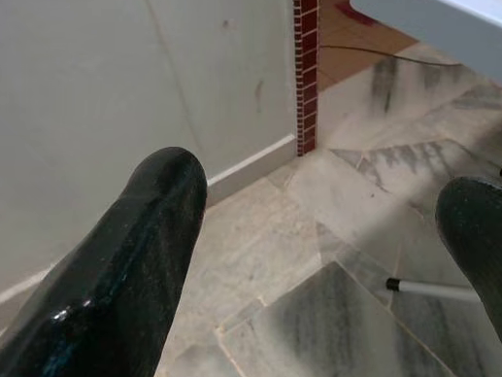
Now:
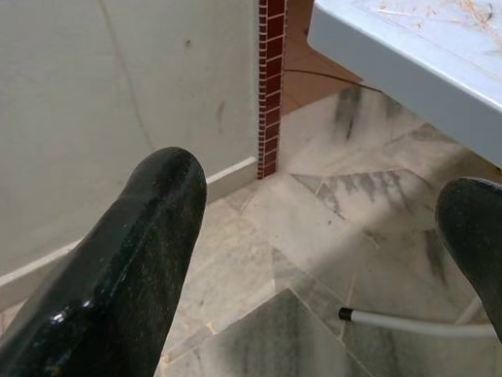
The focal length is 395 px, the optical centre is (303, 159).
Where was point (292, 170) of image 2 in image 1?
[332, 146]
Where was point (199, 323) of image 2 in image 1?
[250, 296]
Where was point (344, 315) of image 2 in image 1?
[391, 285]
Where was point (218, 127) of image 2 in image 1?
[258, 106]
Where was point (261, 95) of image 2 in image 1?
[298, 71]
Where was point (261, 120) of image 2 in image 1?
[299, 97]
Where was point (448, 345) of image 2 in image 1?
hidden
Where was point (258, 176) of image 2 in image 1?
[298, 153]
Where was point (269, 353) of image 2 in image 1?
[319, 323]
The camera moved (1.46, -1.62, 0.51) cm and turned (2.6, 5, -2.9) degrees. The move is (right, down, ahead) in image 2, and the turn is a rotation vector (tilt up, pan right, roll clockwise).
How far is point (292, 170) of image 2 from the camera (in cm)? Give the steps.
Same point in image 1: (332, 146)
Lens distortion: small
With the camera's turn undone = (332, 146) rotated by (-2.6, -5, 2.9) degrees = (298, 165)
Disparity in x = 298 − 292 = 6 px, too small to triangulate
Estimated depth ≈ 115.1 cm
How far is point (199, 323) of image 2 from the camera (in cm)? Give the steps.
Same point in image 1: (250, 296)
Lens distortion: small
With the camera's turn undone = (250, 296) rotated by (-2.6, -5, 2.9) degrees = (206, 315)
Disparity in y = 315 − 323 = -8 px, too small to triangulate
Estimated depth ≈ 85.2 cm
